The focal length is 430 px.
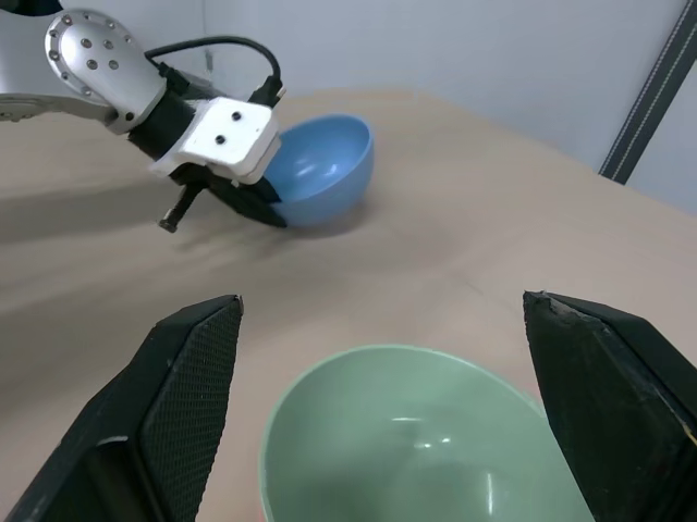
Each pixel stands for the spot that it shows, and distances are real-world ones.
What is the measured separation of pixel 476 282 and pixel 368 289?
97 mm

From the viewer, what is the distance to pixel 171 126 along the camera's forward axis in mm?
283

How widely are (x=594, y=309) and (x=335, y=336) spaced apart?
0.222 meters

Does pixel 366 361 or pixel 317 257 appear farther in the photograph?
pixel 317 257

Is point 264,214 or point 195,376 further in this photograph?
point 264,214

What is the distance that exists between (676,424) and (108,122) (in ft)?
1.024

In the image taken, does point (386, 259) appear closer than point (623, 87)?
Yes

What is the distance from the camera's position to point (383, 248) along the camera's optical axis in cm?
37.6

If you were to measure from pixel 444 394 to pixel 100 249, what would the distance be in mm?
271

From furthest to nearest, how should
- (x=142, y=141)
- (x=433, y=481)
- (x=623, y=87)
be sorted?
(x=623, y=87)
(x=142, y=141)
(x=433, y=481)

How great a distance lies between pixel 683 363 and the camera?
0.064 m

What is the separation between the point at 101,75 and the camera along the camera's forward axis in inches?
10.12

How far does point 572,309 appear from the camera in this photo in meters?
0.082

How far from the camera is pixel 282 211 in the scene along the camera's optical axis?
1.167 feet

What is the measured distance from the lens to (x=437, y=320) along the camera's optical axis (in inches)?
12.53

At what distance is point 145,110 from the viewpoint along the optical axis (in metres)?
0.273

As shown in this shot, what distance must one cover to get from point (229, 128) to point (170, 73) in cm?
6.5

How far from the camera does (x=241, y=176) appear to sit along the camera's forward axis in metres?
0.284

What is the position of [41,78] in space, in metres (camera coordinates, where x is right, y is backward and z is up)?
(-0.172, -0.243, 0.104)

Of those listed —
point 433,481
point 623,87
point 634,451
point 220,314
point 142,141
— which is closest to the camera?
point 634,451

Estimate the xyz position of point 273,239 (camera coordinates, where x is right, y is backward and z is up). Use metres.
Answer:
(-0.058, -0.362, 0.018)

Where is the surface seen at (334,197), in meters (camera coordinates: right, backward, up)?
(-0.007, -0.353, 0.052)
